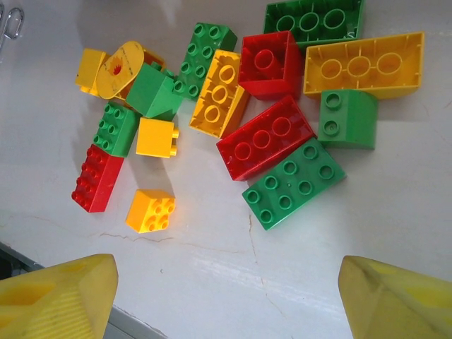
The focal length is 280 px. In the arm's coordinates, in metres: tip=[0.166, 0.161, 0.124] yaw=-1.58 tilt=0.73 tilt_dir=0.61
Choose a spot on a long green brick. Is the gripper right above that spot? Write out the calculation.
Long green brick: pixel (292, 183)
Spot straight below the gripper: (303, 233)
Offset right in the picture: about -0.001 m
Offset up in the picture: about 0.034 m
Picture right, in the arm's axes = (cos(yaw), sin(yaw)) = (cos(-1.58), sin(-1.58)) = (-0.009, -1.000)
Picture up, in the arm's axes = (-sin(yaw), cos(yaw)) = (1.000, -0.009)
Move = offset right * picture right + offset up * picture up = -0.001 * (-0.009, -1.000) + 0.034 * (1.000, -0.009) = (0.034, 0.001) m
Goal = tip + move = (0.166, 0.161) + (0.034, 0.001) = (0.200, 0.162) m
Length of the move = sqrt(0.034^2 + 0.001^2) = 0.034 m
Lined up (within 0.02 m)? 0.034 >= 0.02, so no
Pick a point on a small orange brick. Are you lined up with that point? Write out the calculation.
Small orange brick: pixel (150, 211)
Spot straight below the gripper: (303, 233)
Offset right in the picture: about -0.116 m
Offset up in the picture: about 0.013 m
Picture right, in the arm's axes = (cos(yaw), sin(yaw)) = (cos(-1.58), sin(-1.58)) = (-0.009, -1.000)
Picture up, in the arm's axes = (-sin(yaw), cos(yaw)) = (1.000, -0.009)
Move = offset right * picture right + offset up * picture up = -0.116 * (-0.009, -1.000) + 0.013 * (1.000, -0.009) = (0.014, 0.116) m
Goal = tip + move = (0.166, 0.161) + (0.014, 0.116) = (0.180, 0.277) m
Length of the move = sqrt(0.014^2 + 0.116^2) = 0.117 m
Lined up (within 0.02 m)? 0.117 >= 0.02, so no
